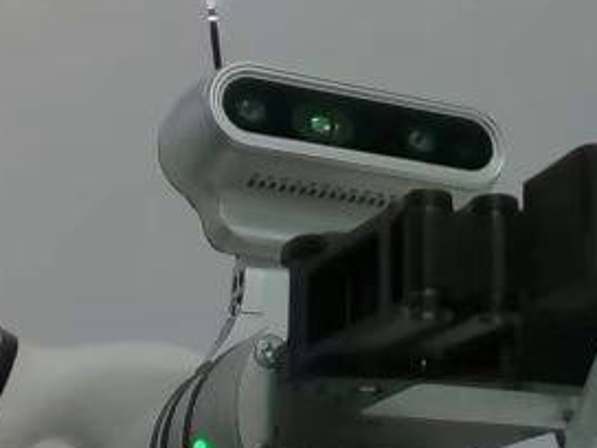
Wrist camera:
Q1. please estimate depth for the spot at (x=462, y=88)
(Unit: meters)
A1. Roughly 0.773 meters.

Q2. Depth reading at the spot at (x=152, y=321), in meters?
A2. Roughly 0.743 meters.

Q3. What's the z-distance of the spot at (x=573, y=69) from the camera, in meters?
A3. Roughly 0.783 meters.

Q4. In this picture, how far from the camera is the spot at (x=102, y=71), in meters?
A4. Roughly 0.746 meters.

